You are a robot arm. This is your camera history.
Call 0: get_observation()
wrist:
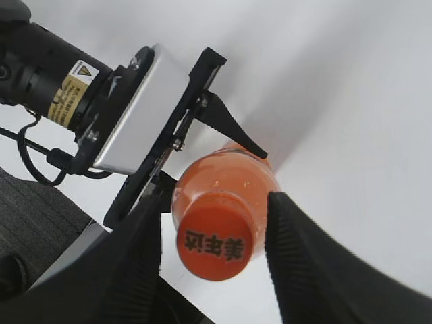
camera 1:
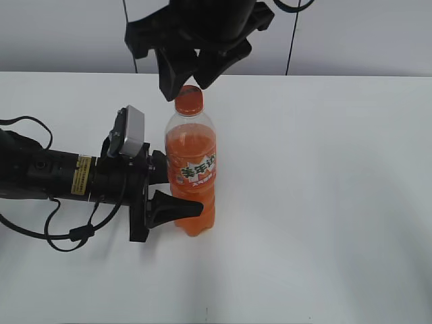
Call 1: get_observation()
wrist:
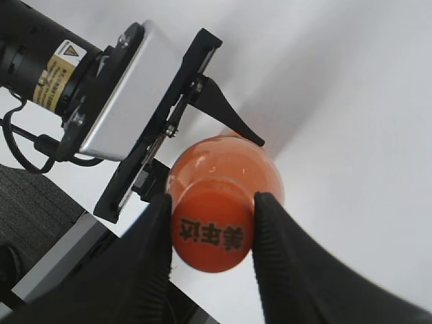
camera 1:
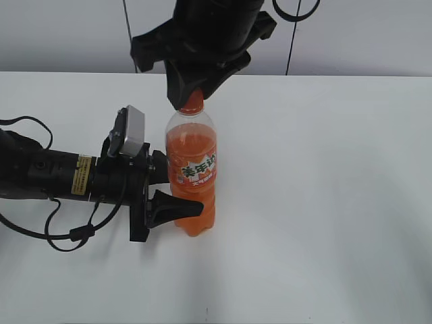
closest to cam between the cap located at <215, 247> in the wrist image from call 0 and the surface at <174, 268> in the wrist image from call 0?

The cap located at <215, 247> in the wrist image from call 0

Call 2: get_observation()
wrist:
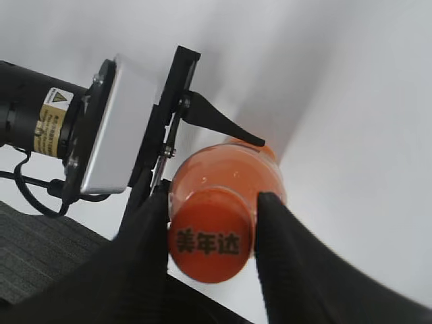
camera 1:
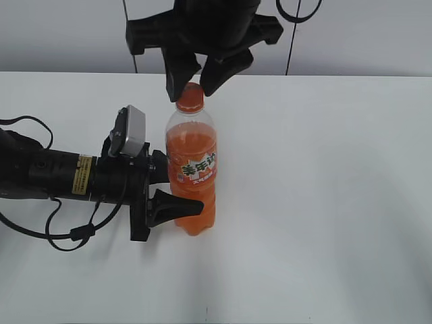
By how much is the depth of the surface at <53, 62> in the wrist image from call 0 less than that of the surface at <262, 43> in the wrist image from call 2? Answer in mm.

111 mm

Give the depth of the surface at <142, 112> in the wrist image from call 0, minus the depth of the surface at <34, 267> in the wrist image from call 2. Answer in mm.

-1082 mm

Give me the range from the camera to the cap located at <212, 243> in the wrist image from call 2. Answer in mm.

111 mm

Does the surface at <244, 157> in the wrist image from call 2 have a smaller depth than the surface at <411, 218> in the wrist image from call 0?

Yes

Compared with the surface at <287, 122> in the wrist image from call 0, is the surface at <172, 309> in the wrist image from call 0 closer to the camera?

No

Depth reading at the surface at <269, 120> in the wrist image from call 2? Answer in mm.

338 mm

